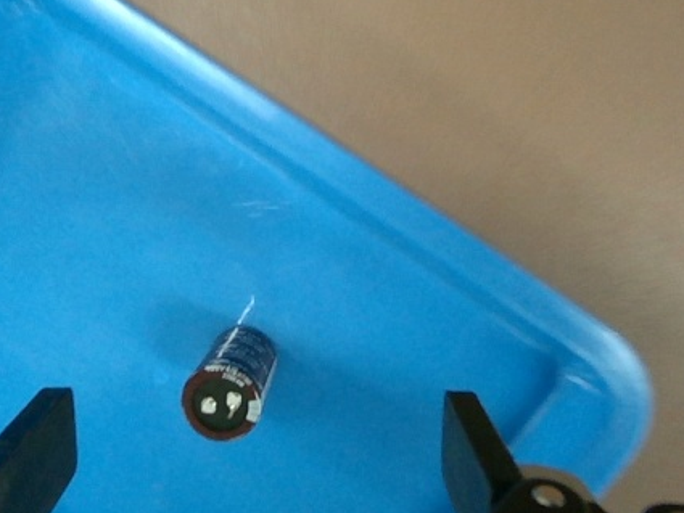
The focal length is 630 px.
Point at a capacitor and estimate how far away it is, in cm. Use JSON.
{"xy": [226, 388], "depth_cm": 22.3}
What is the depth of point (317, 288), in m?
0.26
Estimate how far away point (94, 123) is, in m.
0.27
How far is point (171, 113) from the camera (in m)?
0.26
